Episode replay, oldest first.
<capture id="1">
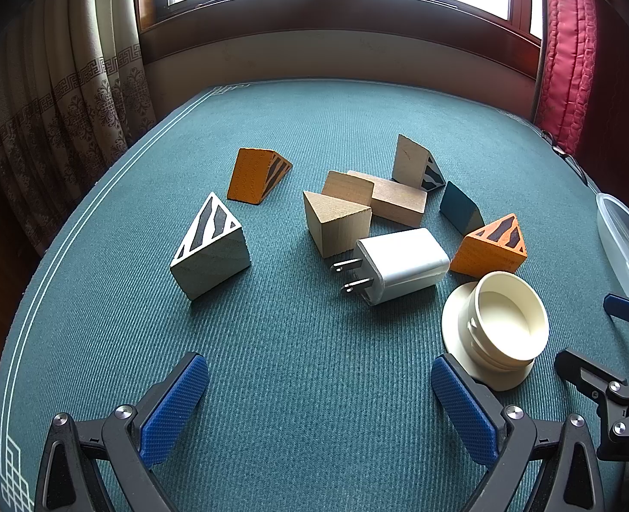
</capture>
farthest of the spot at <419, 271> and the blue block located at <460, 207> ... The blue block located at <460, 207>
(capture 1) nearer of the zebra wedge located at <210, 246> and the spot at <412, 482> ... The spot at <412, 482>
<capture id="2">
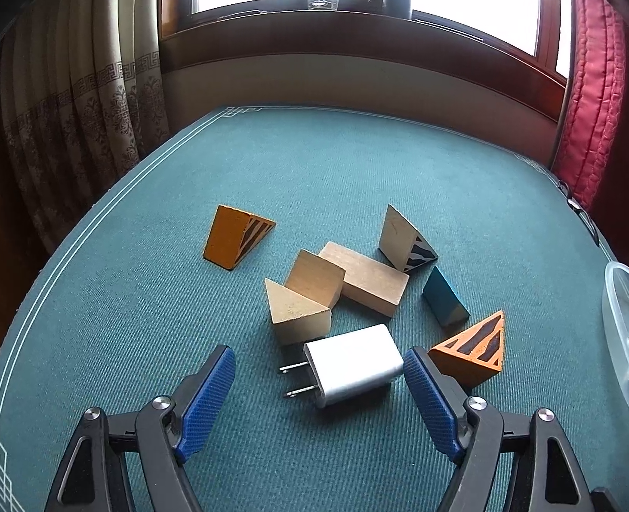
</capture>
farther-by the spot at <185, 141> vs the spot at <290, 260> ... 17.9 centimeters
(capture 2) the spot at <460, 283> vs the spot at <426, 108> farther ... The spot at <426, 108>
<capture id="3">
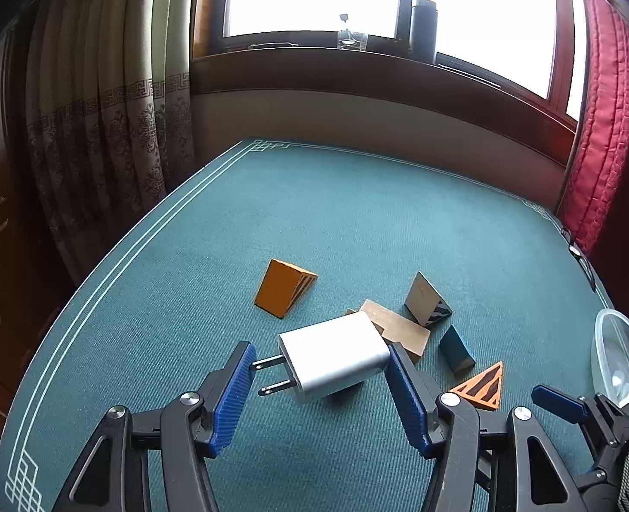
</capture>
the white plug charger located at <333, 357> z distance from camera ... 10.3 centimeters
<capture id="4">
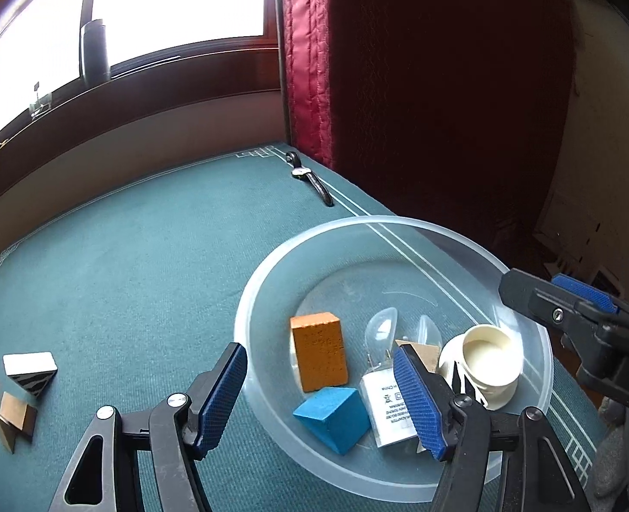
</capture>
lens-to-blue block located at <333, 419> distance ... 11.5 centimeters
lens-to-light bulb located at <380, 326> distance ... 18.8 centimeters
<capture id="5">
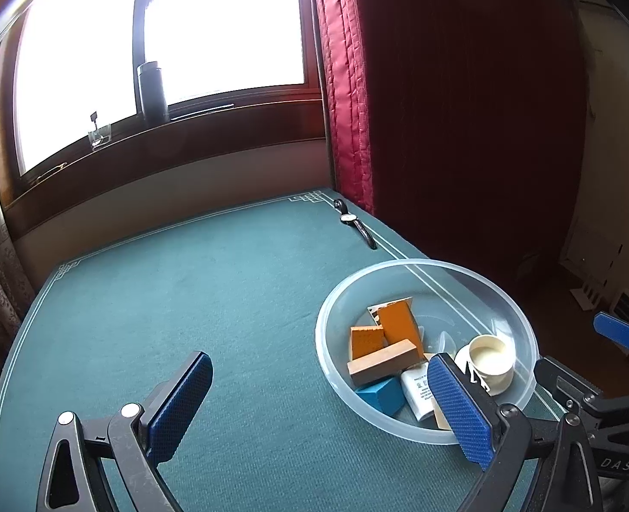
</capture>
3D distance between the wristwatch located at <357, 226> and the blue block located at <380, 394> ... 31.1 centimeters
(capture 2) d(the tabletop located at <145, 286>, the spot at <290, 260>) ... 11.0 centimeters
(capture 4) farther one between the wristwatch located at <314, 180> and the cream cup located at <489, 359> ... The wristwatch
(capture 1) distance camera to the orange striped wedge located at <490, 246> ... 11.9 centimeters
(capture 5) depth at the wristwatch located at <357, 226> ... 44.9 centimeters
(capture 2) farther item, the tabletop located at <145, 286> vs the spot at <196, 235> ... The spot at <196, 235>
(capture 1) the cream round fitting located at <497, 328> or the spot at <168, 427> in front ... The spot at <168, 427>
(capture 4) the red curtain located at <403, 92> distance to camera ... 38.6 centimeters
